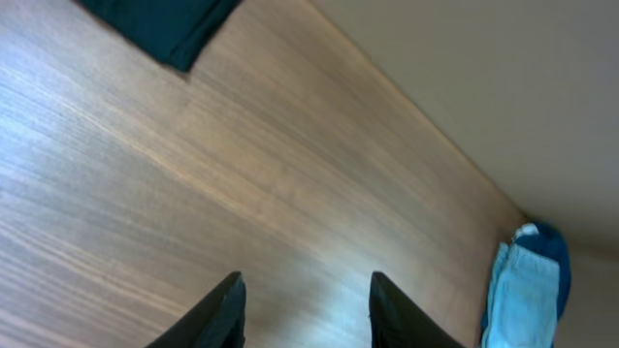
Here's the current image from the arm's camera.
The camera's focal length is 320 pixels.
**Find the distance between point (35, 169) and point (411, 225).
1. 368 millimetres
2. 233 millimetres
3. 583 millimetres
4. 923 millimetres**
3. 583 millimetres

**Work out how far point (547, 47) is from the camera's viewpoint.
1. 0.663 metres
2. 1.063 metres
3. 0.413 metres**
3. 0.413 metres

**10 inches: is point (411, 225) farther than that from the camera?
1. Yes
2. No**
1. Yes

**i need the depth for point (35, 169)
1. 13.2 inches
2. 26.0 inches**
1. 13.2 inches

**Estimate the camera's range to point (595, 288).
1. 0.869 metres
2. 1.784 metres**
1. 0.869 metres

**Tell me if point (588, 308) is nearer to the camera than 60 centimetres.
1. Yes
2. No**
2. No

